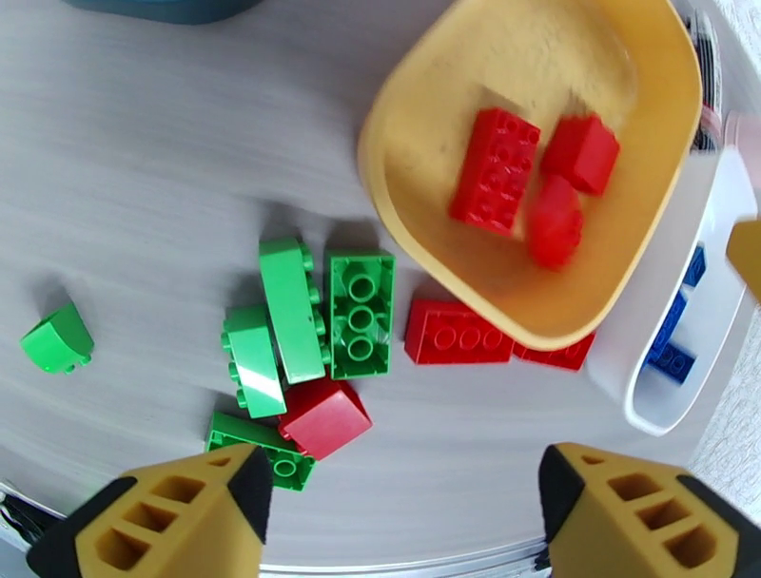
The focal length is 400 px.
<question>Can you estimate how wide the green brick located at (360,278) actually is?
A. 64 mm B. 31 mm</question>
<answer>B.</answer>
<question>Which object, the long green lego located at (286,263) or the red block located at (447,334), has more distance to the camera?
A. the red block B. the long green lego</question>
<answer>A.</answer>
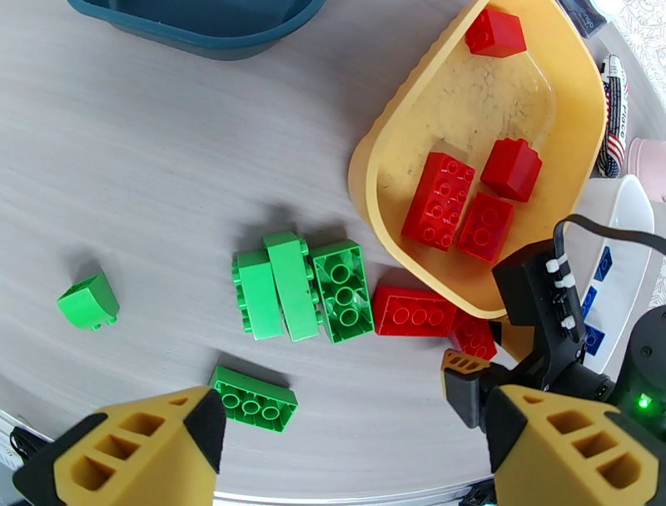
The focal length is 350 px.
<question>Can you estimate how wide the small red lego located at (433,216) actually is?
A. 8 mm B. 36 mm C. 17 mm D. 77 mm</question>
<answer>B.</answer>
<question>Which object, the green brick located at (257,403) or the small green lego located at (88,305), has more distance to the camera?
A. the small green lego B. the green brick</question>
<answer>B.</answer>
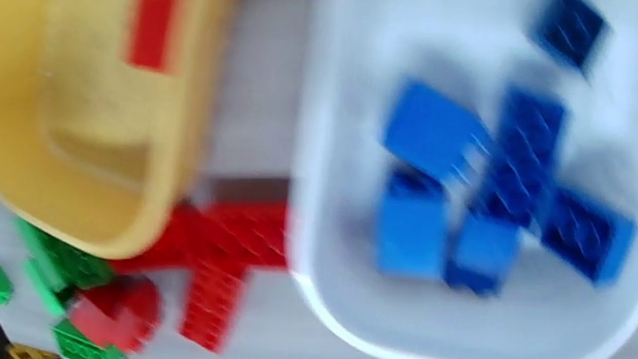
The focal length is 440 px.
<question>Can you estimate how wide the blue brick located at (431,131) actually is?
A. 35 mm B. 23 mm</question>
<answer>A.</answer>
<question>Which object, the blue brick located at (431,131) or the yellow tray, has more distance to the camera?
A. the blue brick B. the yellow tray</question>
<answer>B.</answer>
